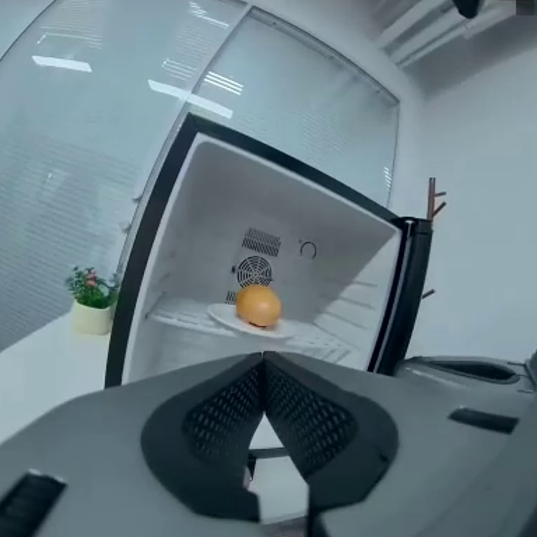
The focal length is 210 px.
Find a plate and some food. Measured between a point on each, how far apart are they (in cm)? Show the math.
Plate: pixel (280, 333), depth ≈ 32.6 cm
Food: pixel (259, 305), depth ≈ 31.8 cm
Gap across the image ≈ 6.0 cm
Depth gap = 32.6 − 31.8 = 0.8 cm
Distance = √(gap across the image² + depth gap²) = √(6.0² + 0.8²) = 6.1 cm
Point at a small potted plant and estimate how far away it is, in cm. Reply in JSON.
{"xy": [94, 292], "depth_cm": 48.2}
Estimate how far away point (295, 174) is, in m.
0.274
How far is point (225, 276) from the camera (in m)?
0.442
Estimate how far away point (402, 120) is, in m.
1.069
